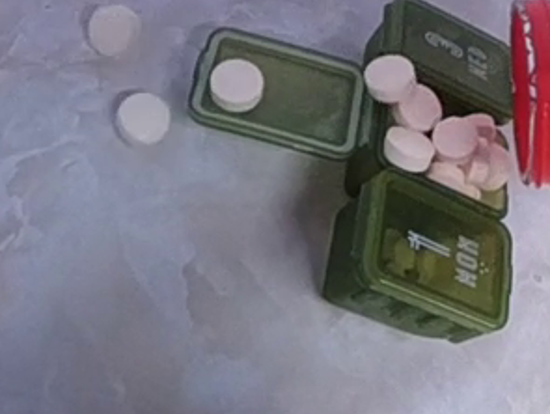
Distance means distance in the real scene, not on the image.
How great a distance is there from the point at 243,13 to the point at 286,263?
2.86 inches

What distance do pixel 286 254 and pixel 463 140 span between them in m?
0.05

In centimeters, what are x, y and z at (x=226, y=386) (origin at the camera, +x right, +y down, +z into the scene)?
(-1.0, 3.8, 13.7)

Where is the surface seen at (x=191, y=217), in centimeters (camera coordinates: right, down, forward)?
(-1.9, 0.2, 14.9)

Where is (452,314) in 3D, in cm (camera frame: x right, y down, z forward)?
(3.9, 2.3, 14.1)

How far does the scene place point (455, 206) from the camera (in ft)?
0.50

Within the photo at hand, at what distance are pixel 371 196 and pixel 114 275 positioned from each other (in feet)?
0.19

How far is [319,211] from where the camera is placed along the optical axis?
16.4 centimetres

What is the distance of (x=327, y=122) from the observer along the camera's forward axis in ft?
0.51

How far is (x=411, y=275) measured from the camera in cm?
13.9

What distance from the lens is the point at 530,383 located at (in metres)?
0.17

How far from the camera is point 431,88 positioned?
0.17 meters

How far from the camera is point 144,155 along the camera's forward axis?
150mm

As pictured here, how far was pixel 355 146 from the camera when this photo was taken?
6.06 inches

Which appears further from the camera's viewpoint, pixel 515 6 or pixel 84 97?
pixel 84 97

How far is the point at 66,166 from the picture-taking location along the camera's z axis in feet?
0.46

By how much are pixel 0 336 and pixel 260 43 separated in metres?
0.09

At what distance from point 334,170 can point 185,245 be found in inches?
1.85

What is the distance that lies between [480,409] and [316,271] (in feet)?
0.19
